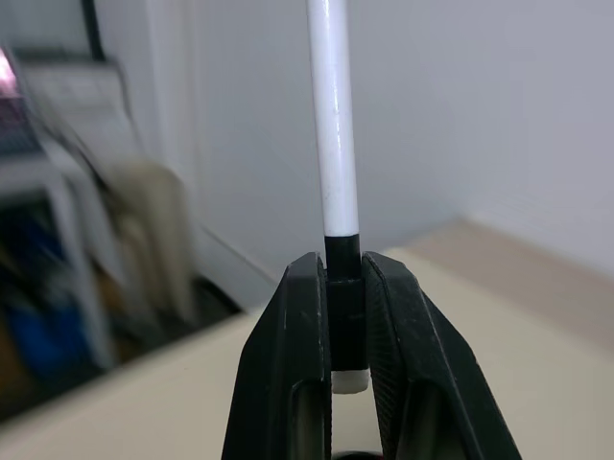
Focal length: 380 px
Q: What distance separates point (x=59, y=206) from the camera? [cm]
A: Roughly 89.7 centimetres.
Q: How far is point (x=266, y=310) from where the picture was taken? [cm]
A: Roughly 7.5 centimetres.
Q: How much is the distance from the white marker at (x=334, y=126) to point (x=341, y=101)? [cm]
A: Roughly 0.6 centimetres.
